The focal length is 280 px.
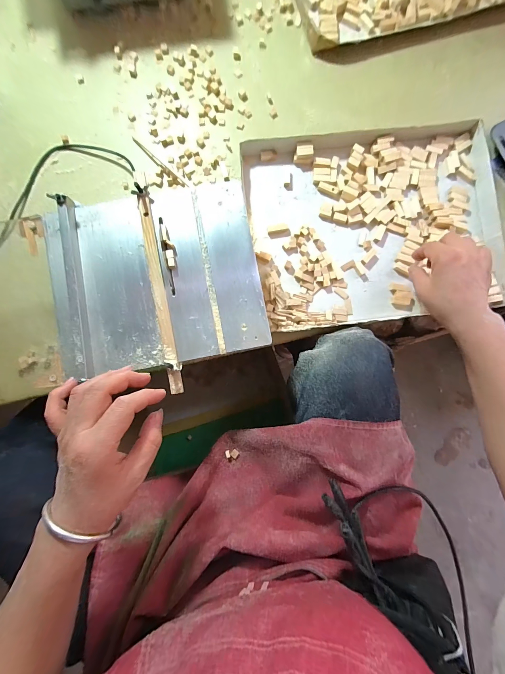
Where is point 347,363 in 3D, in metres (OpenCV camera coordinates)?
(0.119, 0.033, 0.350)

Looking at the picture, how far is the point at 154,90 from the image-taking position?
47.1cm

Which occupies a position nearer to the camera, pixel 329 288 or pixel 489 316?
pixel 489 316

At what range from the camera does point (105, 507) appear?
237mm

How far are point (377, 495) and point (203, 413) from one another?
0.45m

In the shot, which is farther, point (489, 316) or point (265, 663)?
point (489, 316)

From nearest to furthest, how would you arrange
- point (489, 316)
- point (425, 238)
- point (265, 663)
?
point (265, 663) → point (489, 316) → point (425, 238)

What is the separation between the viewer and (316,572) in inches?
12.07

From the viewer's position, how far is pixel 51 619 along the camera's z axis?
0.24 m

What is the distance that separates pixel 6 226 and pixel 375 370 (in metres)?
0.58

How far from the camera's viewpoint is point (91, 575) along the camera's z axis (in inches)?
13.34

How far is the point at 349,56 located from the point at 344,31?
0.04m

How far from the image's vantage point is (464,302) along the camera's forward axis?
13.06 inches

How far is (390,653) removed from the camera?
199 millimetres

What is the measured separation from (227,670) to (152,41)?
788mm

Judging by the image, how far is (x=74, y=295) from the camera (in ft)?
1.11

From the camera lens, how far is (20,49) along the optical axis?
0.46m

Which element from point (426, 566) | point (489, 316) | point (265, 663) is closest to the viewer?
point (265, 663)

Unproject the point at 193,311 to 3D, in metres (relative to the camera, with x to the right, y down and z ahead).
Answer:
(-0.077, -0.033, 0.361)

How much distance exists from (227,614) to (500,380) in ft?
1.11

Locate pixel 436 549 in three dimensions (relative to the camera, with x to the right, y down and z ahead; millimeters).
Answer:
(680, 783, 1026)

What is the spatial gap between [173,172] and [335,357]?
15.46 inches

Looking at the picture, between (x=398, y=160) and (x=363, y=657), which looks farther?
(x=398, y=160)
